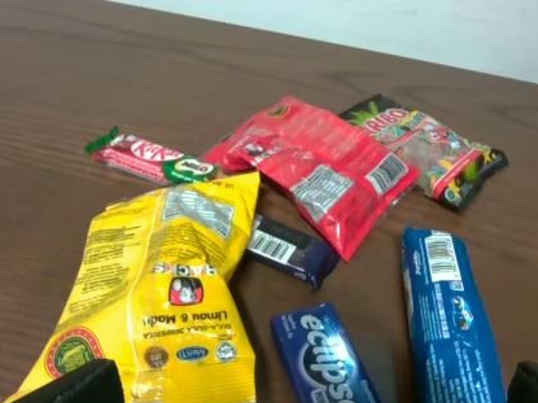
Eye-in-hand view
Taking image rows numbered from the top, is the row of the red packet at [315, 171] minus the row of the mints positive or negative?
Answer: Negative.
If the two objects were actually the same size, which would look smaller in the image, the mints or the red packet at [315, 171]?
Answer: The red packet.
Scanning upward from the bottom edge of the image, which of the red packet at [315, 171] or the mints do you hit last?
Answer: The red packet.
